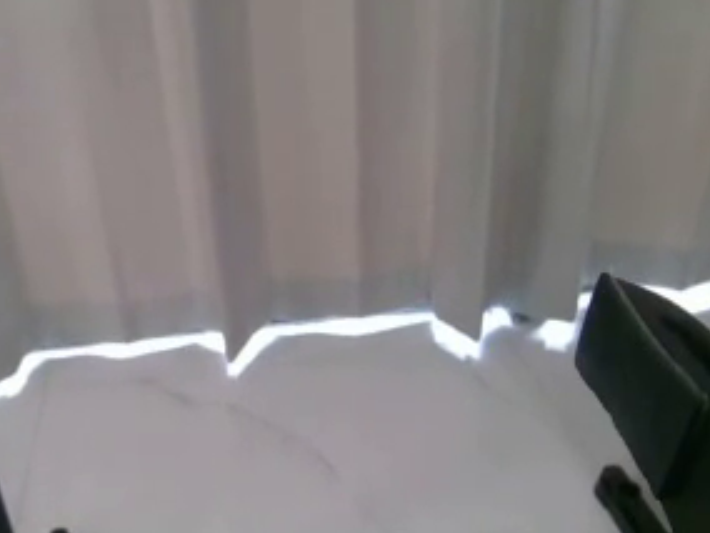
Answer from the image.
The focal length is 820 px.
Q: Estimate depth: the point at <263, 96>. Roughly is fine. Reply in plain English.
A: In this image, the depth of the point at <263, 96> is roughly 1.2 m.
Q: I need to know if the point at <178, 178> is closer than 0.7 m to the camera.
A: no
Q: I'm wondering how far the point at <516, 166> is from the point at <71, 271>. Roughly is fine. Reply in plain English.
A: The actual distance between the point at <71, 271> and the point at <516, 166> is close to 0.7 m.
